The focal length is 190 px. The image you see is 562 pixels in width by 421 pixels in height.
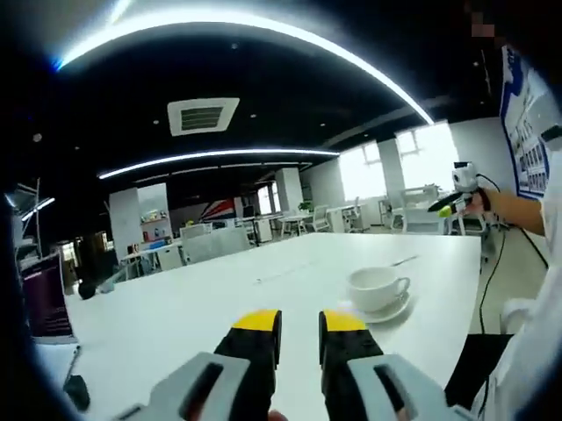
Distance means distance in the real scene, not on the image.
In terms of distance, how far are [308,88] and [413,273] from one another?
2.707 meters

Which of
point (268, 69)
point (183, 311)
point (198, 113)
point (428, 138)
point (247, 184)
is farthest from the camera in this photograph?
point (247, 184)

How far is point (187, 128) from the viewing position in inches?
84.16

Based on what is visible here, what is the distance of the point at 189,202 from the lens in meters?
4.634

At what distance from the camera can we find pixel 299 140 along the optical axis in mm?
4186

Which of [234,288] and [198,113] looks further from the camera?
[198,113]

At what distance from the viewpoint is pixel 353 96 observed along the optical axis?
7.848 ft

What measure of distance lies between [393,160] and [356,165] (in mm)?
1315

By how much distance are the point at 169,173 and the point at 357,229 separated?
5.326 metres

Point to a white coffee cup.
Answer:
[376,286]

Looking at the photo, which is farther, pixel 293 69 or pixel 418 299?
pixel 293 69

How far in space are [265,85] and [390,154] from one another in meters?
3.715

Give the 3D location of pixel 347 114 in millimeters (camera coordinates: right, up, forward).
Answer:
(1029, 2207, 3050)

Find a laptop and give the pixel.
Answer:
[48, 301]

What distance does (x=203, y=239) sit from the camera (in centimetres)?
115.6

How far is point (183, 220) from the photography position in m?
4.523

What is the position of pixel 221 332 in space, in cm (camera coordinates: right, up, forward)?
(-15.2, -22.1, 31.8)

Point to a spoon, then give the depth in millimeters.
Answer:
(404, 260), 512 millimeters

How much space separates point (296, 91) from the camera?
2163 mm

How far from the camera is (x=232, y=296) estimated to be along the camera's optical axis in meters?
0.503
